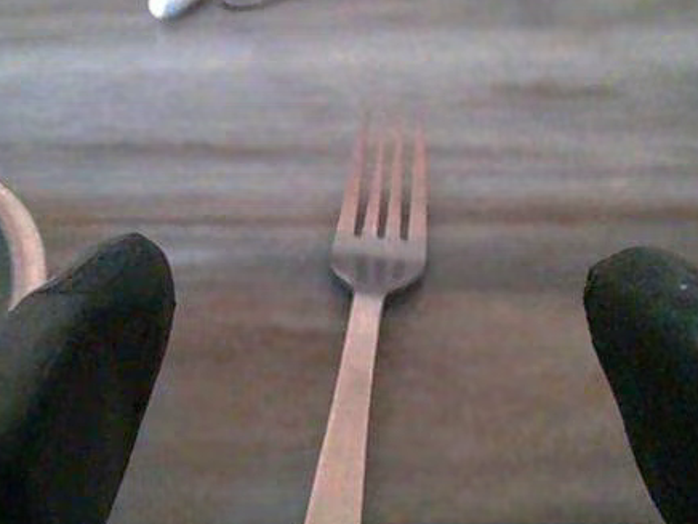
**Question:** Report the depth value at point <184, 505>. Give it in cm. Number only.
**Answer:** 11.2

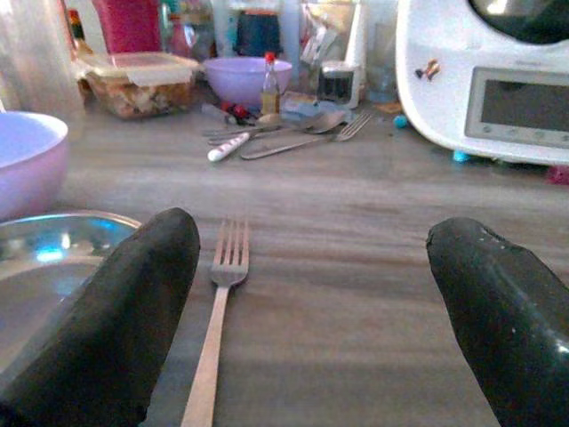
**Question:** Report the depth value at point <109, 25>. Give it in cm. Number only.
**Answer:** 59.0

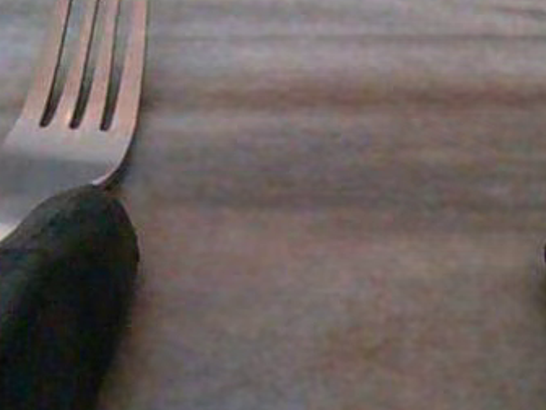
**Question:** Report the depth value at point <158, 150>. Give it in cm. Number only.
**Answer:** 12.3

